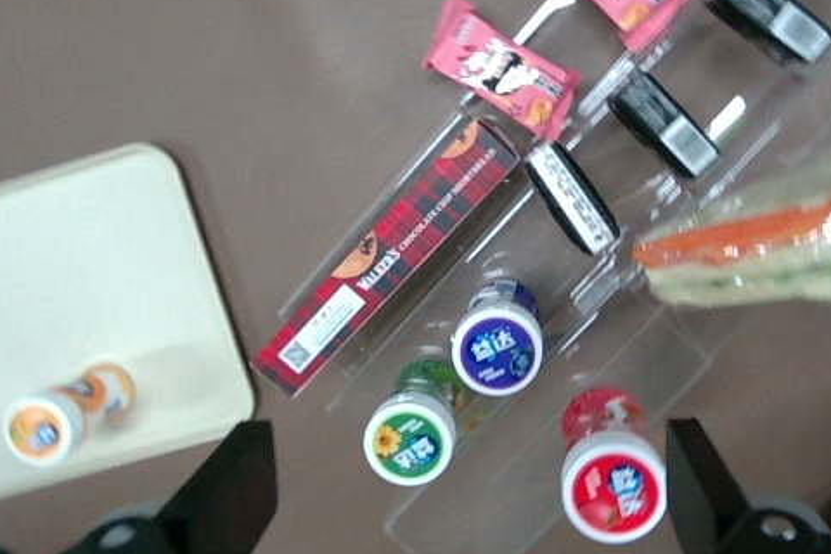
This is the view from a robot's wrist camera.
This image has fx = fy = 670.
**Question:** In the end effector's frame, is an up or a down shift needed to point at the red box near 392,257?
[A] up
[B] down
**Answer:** [B] down

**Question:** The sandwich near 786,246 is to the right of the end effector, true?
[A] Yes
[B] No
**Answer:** [A] Yes

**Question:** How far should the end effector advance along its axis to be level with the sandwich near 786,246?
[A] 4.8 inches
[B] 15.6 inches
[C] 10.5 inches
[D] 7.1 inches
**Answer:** [D] 7.1 inches

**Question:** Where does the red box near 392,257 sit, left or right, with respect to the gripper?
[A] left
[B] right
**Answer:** [A] left

